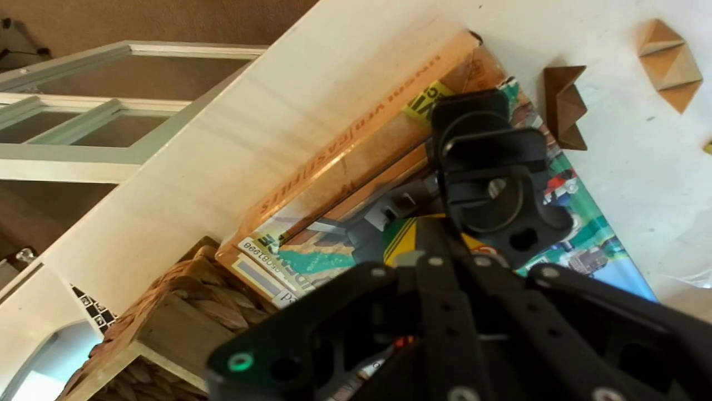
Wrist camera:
| the spot at 568,165 observed depth | 10.4 inches |
| the spot at 692,118 observed depth | 12.2 inches |
| the spot at 653,176 observed depth | 13.1 inches |
| the spot at 360,196 observed depth | 11.2 inches |
| the spot at 188,312 observed depth | 11.8 inches |
| the spot at 210,379 observed depth | 3.1 inches |
| camera depth of the spot at 299,365 | 3.4 inches |
| d(the spot at 692,118, the spot at 360,196) | 10.2 inches |
